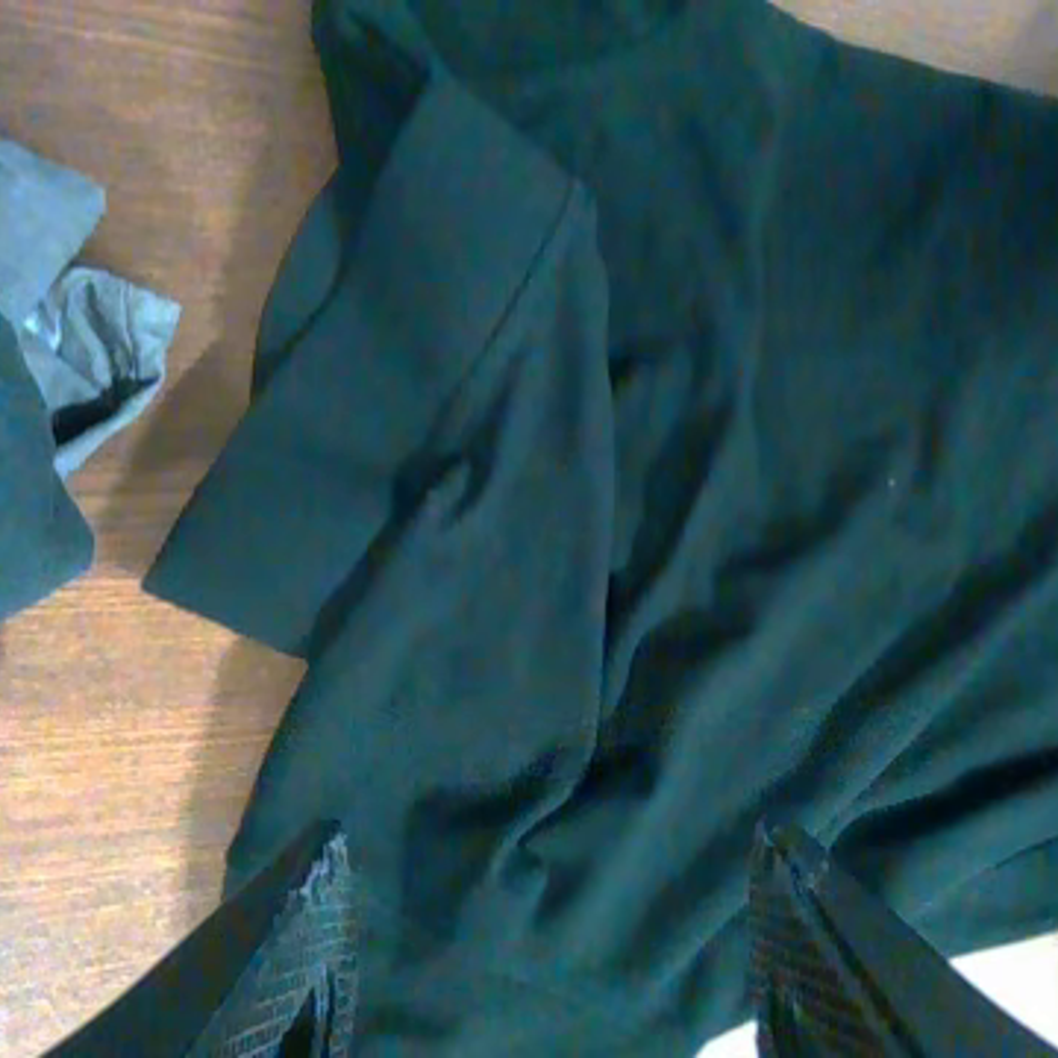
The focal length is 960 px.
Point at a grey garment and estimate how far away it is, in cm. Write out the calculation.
Pixel: (101, 324)
Opposite edges: (40, 309), (141, 410)
Size in the image = √((141 - 40)² + (410 - 309)²) = 143 px
Actual size ≈ 4.0 cm
Distance = focal length × actual size / size in the image = 960 × 4.0 / 143 = 26.9 cm
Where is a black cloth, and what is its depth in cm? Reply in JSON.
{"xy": [753, 501], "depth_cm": 38.0}
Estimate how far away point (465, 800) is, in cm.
33.5
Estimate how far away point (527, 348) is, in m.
0.342
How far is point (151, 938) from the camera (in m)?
0.308
